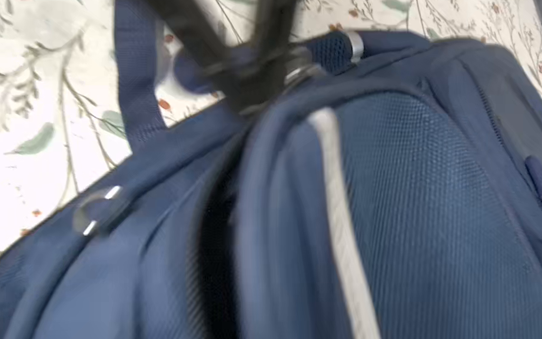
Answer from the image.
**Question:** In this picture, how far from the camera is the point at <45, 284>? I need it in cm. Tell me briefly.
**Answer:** Around 14.8 centimeters.

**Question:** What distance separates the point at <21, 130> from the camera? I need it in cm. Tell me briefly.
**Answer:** 23.3 centimeters.

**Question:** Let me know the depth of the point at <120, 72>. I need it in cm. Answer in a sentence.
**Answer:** Its depth is about 26.6 centimeters.

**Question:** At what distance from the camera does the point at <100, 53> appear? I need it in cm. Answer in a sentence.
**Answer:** That's 26.8 centimeters.

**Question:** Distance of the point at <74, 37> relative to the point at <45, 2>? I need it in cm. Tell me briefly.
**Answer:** Approximately 2.6 centimeters.

